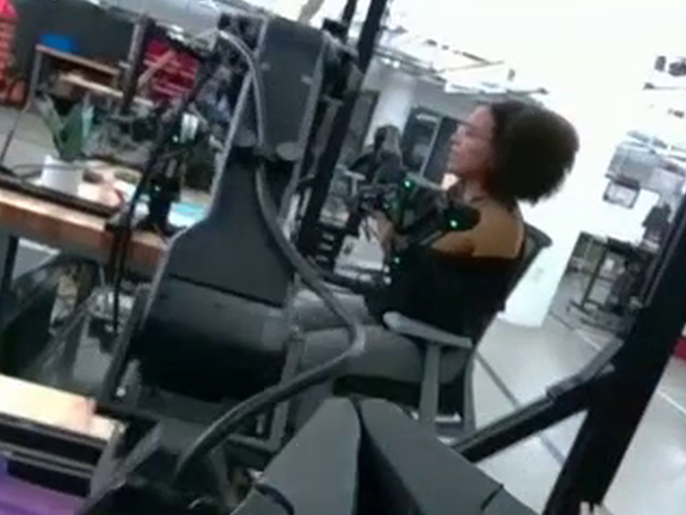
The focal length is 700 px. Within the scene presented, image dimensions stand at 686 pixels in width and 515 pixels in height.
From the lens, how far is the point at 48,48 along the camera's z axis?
15.752 ft

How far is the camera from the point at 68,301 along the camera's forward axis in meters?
2.388

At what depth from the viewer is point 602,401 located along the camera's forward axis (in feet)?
2.004

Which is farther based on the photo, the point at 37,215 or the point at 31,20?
the point at 31,20

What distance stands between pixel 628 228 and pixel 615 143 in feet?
1.970

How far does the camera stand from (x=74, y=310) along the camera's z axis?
8.065 feet

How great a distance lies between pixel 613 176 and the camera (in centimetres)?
509.5

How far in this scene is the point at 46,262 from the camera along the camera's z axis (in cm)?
202.7

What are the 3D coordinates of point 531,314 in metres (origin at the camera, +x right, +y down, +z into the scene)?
(1.347, 0.421, 5.116)

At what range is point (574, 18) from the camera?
4.966 metres

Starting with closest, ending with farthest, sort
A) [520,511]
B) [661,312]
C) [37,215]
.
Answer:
[520,511]
[661,312]
[37,215]

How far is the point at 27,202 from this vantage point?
162.8 cm

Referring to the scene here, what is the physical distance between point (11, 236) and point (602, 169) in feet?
14.286

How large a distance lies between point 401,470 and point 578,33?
17.640 feet

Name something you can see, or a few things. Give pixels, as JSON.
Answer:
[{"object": "seated person", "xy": [483, 243]}]

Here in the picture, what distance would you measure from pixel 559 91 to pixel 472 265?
3.755 m

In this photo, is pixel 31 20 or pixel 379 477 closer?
pixel 379 477

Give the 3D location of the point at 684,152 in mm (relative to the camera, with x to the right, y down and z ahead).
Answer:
(2359, -717, 5044)
